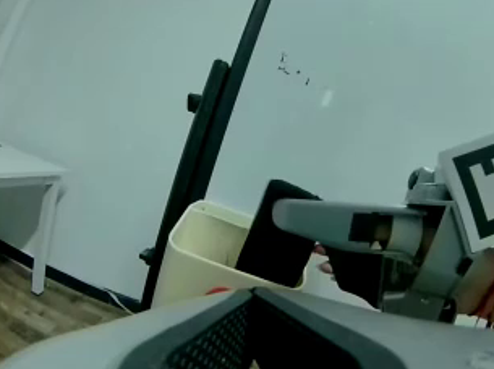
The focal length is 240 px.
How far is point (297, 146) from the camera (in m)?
0.281
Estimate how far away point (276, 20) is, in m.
0.282
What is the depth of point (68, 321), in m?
1.028
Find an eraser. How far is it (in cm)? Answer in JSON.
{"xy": [279, 233], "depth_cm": 19.4}
